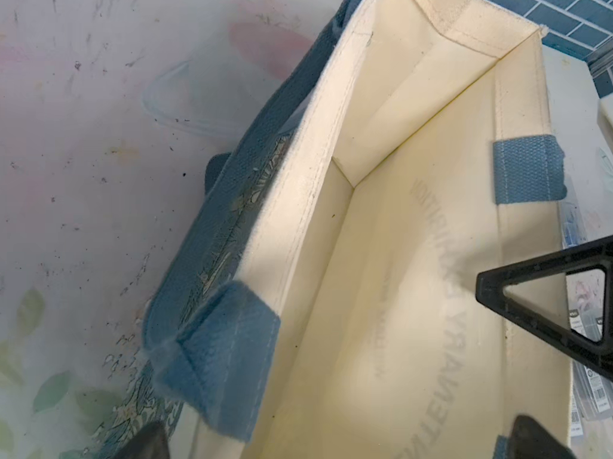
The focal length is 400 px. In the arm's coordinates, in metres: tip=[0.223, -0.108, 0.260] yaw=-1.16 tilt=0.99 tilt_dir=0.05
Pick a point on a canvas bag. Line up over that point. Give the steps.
Canvas bag: pixel (377, 194)
Going straight down, the gripper lands at: (179, 403)
Gap right in the picture ≈ 0.129 m
Gap up in the picture ≈ 0.152 m
Picture right, in the arm's axes = (cos(yaw), sin(yaw)) = (cos(-1.16), sin(-1.16)) = (0.399, -0.917)
Picture up, in the arm's axes = (-sin(yaw), cos(yaw)) = (0.917, 0.399)
Move = gap right · picture right + gap up · picture up = 0.129 · (0.399, -0.917) + 0.152 · (0.917, 0.399) = (0.191, -0.058) m
New position = tip + move = (0.223, -0.108) + (0.191, -0.058) = (0.414, -0.166) m
Distance to move = √(0.191² + (-0.058)²) = 0.200 m
Lined up before the move (within 0.02 m)? 0.200 ≥ 0.02, so no
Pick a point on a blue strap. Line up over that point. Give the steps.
Blue strap: pixel (528, 157)
Going straight down, the gripper lands at: (179, 403)
Gap right in the picture ≈ 0.151 m
Gap up in the picture ≈ 0.126 m
Picture right, in the arm's axes = (cos(yaw), sin(yaw)) = (cos(-1.16), sin(-1.16)) = (0.399, -0.917)
Picture up, in the arm's axes = (-sin(yaw), cos(yaw)) = (0.917, 0.399)
Move = gap right · picture right + gap up · picture up = 0.151 · (0.399, -0.917) + 0.126 · (0.917, 0.399) = (0.176, -0.088) m
New position = tip + move = (0.223, -0.108) + (0.176, -0.088) = (0.399, -0.196) m
Distance to move = √(0.176² + (-0.088)²) = 0.197 m
Lined up before the move (within 0.02 m)? 0.197 ≥ 0.02, so no
